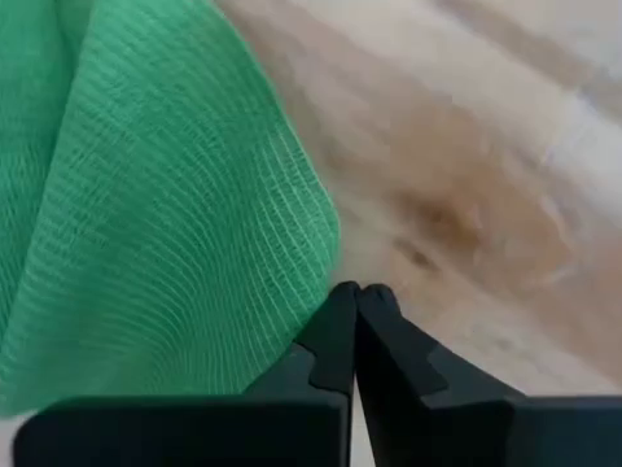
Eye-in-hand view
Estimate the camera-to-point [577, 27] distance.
I'd estimate 7.7 centimeters.

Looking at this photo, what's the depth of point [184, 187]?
About 11.5 centimeters from the camera.

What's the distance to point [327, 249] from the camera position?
The depth is 10.4 centimeters.

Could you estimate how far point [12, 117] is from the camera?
Depth: 12.1 centimeters.

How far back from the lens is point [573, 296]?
Point [573, 296] sits about 8.9 centimeters away.

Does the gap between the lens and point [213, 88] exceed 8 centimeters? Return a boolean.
true

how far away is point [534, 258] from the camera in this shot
Point [534, 258] sits about 8.9 centimeters away.

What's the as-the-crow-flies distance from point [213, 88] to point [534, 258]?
8.5 centimeters

